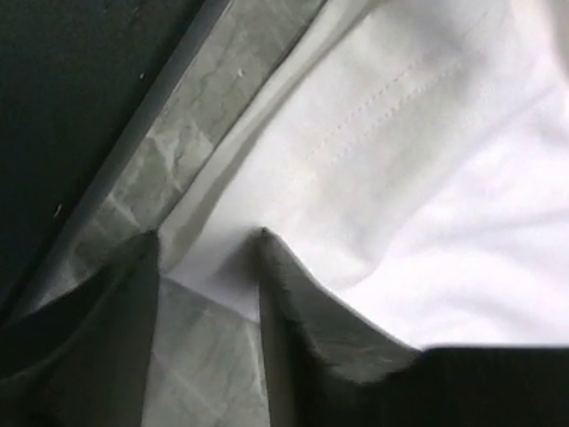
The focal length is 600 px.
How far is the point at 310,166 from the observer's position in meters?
0.15

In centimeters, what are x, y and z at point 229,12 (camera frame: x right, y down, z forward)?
(-1.3, -4.6, 13.3)

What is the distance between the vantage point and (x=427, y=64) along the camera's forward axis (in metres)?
0.14

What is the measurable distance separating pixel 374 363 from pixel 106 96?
86 mm

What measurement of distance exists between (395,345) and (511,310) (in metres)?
0.14

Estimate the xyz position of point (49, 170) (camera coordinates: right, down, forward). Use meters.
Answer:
(-0.053, -0.010, 0.130)

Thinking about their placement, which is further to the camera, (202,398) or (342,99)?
(202,398)

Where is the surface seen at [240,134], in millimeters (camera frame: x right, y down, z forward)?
(-11, -19, 146)

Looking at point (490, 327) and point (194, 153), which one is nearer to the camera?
point (194, 153)

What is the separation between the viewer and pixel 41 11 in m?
0.12

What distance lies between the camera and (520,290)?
0.697 feet

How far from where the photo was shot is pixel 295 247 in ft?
0.53

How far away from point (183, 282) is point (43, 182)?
0.05 meters

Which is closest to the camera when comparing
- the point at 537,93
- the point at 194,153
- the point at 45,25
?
the point at 45,25

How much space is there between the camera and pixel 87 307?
94 mm

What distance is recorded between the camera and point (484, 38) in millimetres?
137

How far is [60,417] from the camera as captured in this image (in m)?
0.06

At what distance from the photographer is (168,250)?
152mm

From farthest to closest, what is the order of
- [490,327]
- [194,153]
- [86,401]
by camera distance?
[490,327] > [194,153] > [86,401]

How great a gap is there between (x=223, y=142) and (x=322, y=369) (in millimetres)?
84

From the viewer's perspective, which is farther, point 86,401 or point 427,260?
point 427,260

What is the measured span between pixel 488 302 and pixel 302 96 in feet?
0.35

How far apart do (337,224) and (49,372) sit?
4.12 inches
